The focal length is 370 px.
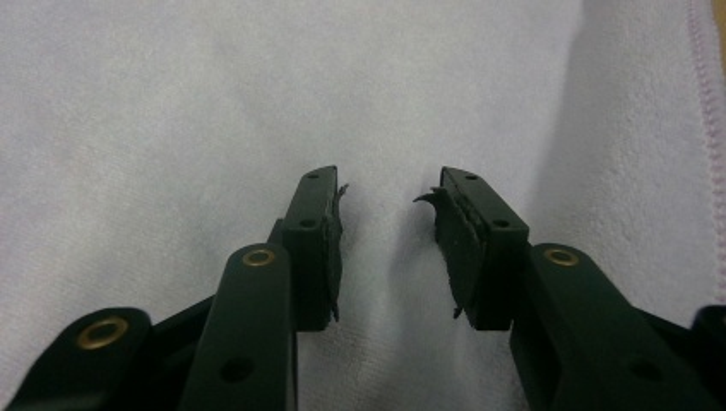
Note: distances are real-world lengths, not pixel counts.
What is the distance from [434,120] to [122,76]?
129 mm

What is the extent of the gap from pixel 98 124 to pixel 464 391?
15.9 centimetres

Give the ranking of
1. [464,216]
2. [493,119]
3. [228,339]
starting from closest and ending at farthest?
1. [228,339]
2. [464,216]
3. [493,119]

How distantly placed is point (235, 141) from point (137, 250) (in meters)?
0.053

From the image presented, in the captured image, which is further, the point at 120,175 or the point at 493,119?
the point at 493,119

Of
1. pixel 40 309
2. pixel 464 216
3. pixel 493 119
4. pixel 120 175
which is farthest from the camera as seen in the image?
pixel 493 119

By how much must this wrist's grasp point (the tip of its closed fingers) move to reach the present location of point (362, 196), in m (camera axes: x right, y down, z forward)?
(-0.010, -0.005, 0.022)

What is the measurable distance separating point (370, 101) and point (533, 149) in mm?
71

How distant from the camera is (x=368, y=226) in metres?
0.130

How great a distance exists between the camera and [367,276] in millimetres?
122

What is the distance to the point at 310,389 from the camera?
0.098m

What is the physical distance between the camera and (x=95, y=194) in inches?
5.18

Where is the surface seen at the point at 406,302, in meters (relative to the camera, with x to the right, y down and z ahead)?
(0.013, 0.030, 0.114)

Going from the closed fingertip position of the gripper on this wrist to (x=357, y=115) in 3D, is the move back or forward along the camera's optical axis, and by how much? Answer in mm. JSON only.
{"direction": "forward", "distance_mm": 39}

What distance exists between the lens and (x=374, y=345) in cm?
10.6

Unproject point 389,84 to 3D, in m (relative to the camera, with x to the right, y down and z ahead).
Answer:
(0.011, -0.052, 0.159)

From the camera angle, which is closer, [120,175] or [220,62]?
[120,175]

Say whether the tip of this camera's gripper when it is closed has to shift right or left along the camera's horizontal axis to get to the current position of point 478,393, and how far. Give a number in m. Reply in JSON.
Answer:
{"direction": "right", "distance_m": 0.021}

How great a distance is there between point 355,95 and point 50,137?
4.60 inches

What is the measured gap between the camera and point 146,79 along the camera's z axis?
0.499 ft

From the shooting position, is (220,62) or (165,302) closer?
(165,302)

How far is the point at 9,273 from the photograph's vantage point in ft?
0.385

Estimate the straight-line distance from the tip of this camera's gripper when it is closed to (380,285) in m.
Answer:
0.026

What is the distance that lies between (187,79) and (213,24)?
3.0 cm

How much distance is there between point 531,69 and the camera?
16.9 centimetres

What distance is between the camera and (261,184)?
130 millimetres

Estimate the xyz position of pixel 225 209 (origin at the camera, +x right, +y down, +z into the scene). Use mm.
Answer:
(-50, 1, 135)
